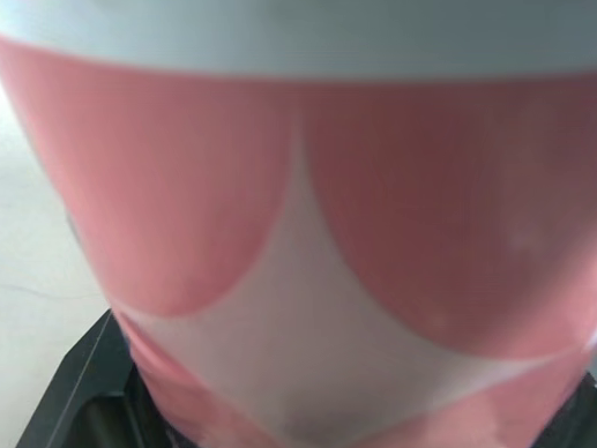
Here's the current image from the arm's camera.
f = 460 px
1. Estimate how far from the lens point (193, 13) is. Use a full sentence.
In this image, the depth of point (193, 13) is roughly 3.7 cm.
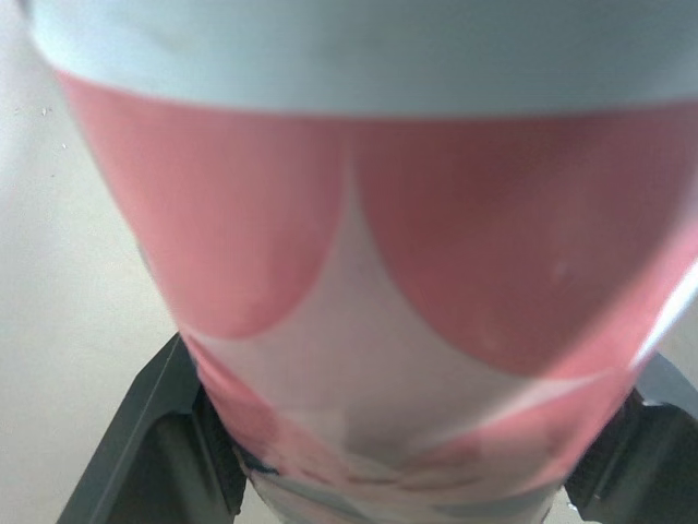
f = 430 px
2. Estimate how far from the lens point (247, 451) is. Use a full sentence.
In this image, the depth of point (247, 451) is roughly 6.6 cm.
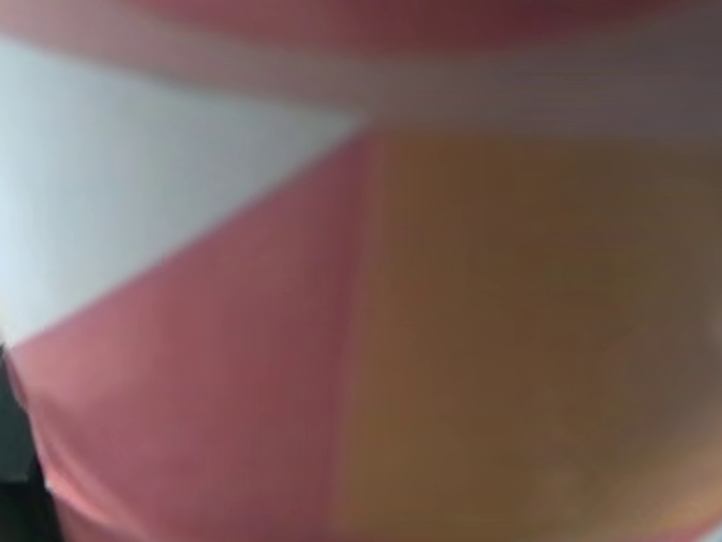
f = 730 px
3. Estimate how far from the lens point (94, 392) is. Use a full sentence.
In this image, the depth of point (94, 392) is roughly 5.8 cm.
